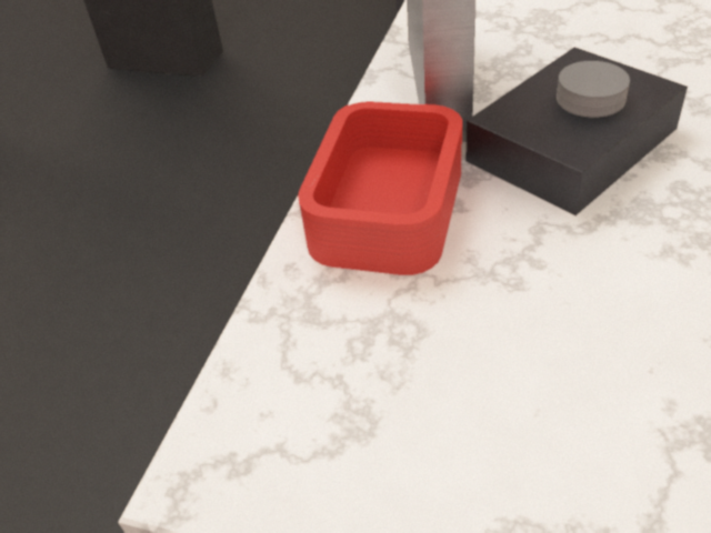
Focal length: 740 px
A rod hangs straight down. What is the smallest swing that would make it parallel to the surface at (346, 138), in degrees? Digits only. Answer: 0
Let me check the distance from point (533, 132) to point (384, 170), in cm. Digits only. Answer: 10
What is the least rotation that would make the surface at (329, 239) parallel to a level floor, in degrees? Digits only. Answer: 90
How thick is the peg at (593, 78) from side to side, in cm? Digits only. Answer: 4
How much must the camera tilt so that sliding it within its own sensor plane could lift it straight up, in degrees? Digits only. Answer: 44
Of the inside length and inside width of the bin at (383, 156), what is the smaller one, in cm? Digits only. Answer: 7
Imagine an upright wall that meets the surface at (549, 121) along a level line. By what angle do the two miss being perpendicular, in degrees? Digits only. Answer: 0
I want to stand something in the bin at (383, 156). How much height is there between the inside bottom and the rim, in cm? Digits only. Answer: 3
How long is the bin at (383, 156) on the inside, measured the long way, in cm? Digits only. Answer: 10
